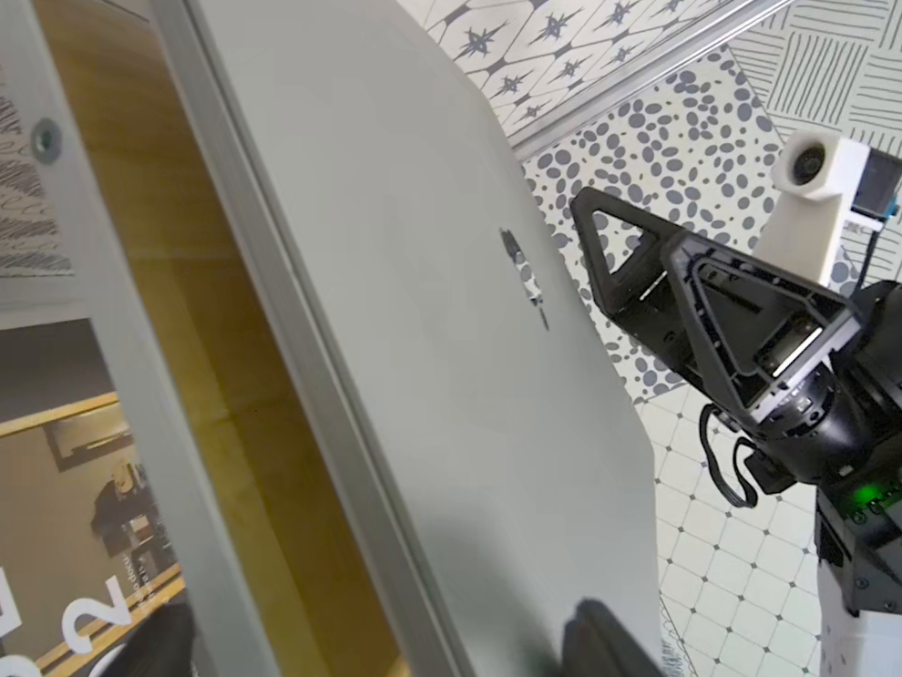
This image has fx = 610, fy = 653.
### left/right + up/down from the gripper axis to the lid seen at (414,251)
Right: 0.7 cm, up: 3.7 cm.

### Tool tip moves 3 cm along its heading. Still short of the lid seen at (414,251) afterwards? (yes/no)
Yes.

